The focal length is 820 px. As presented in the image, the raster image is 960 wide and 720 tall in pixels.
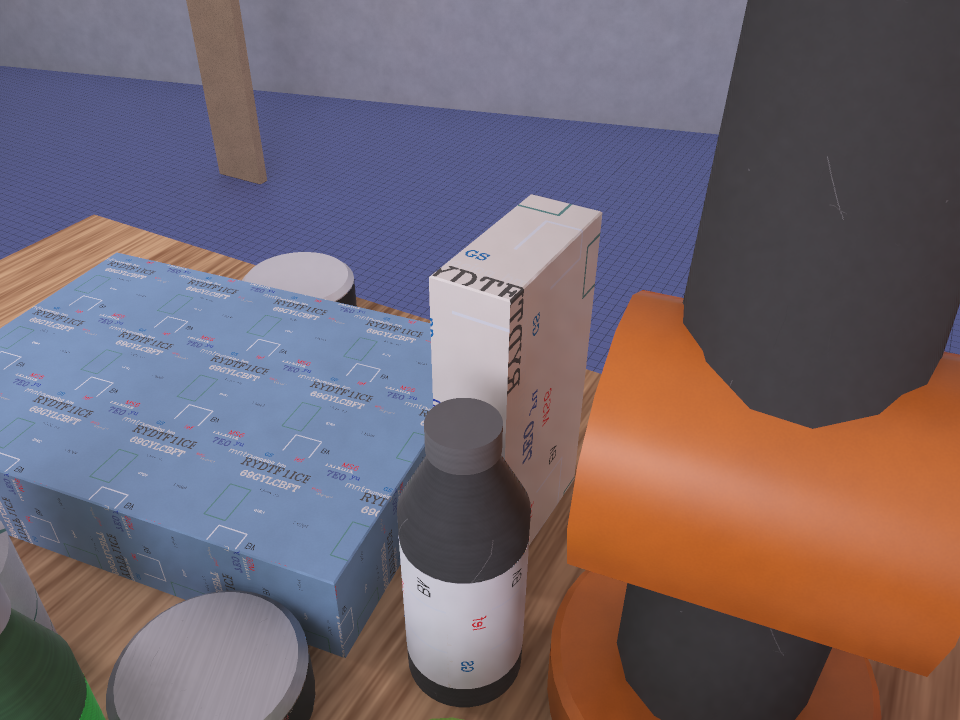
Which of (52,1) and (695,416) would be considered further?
(52,1)

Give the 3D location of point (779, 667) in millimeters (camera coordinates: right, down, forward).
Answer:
(108, 111, 294)

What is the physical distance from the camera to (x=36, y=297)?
2.153 ft

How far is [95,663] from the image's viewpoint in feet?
1.287

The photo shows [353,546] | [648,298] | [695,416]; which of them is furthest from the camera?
[353,546]

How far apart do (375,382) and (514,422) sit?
133 mm

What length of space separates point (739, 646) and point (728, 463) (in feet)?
0.277

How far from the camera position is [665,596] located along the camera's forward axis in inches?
11.83

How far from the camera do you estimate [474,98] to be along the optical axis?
11.337ft

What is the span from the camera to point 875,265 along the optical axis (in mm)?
226

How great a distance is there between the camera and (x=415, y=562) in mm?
327

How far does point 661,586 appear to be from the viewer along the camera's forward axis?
0.898 feet

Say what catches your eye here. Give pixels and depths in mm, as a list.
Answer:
- bottle (464,558): 314 mm

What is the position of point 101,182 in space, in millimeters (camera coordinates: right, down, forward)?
(-1336, -626, 2877)

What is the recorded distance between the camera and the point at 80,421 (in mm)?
448

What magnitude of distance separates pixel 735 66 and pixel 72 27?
4231mm

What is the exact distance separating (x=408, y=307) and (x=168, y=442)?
1.813 m

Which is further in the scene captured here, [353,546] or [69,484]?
[69,484]
